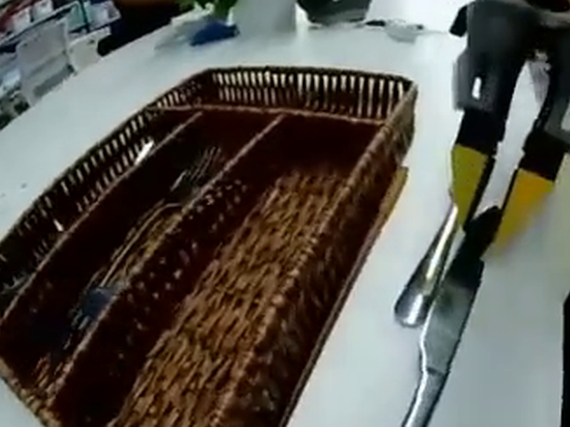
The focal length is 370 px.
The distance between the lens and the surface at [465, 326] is 0.172 metres.
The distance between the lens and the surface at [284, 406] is 0.154 metres.
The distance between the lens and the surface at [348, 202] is 0.197 metres.
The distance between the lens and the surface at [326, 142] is 0.282 metres.
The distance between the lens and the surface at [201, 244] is 0.224 metres.
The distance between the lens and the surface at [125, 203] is 0.265 metres.
